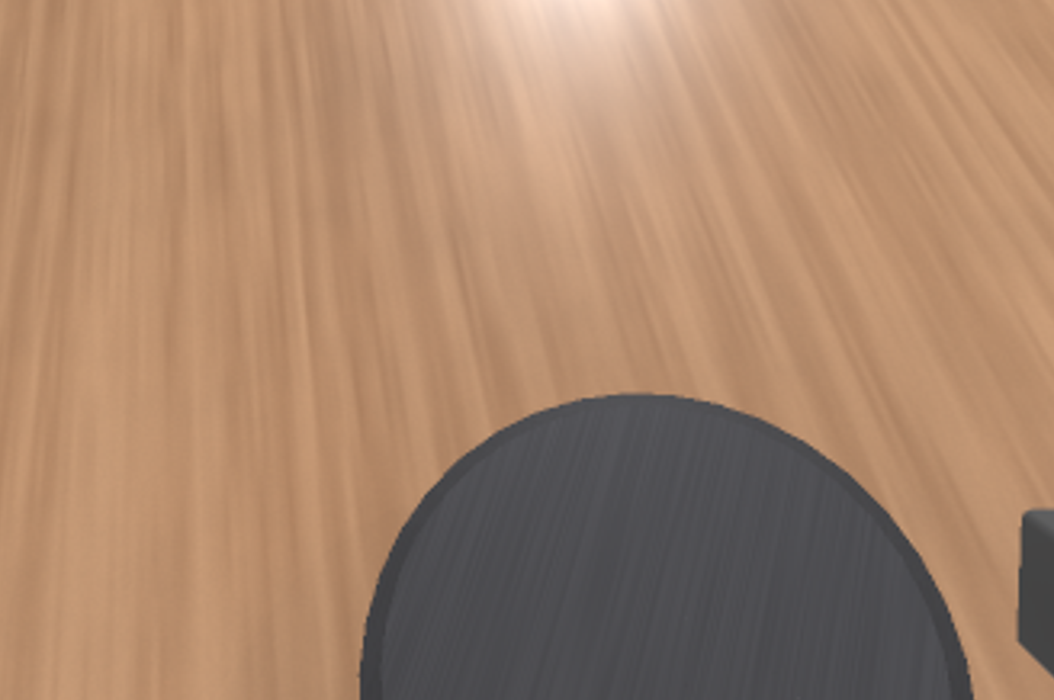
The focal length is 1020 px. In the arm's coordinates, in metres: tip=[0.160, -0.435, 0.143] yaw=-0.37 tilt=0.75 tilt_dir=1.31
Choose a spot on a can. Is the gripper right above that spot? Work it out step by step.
Can: pixel (660, 643)
Going straight down, the gripper lands at: (526, 694)
Offset right in the image ≈ 0.019 m
Offset up in the image ≈ 0.006 m
Image right, in the arm's axes = (cos(yaw), sin(yaw)) = (cos(-0.37), sin(-0.37)) = (0.932, -0.362)
Image up, in the arm's axes = (-sin(yaw), cos(yaw)) = (0.362, 0.932)
Move = offset right * image right + offset up * image up = 0.019 * (0.932, -0.362) + 0.006 * (0.362, 0.932) = (0.020, -0.001) m
New position = tip + move = (0.160, -0.435) + (0.020, -0.001) = (0.180, -0.436) m
Length of the move = sqrt(0.020^2 + (-0.001)^2) = 0.02002 m
Lined up (within 0.02 m)? 0.02002 >= 0.02, so no
